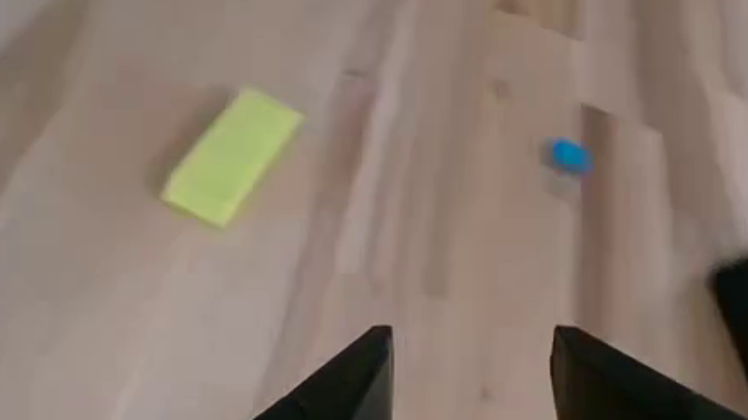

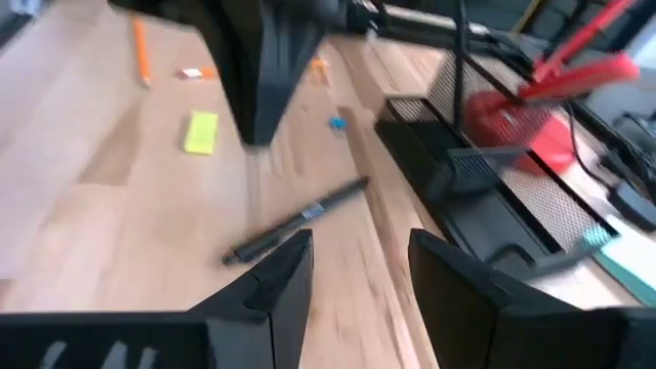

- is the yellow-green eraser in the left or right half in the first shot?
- Left
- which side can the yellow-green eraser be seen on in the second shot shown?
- Left
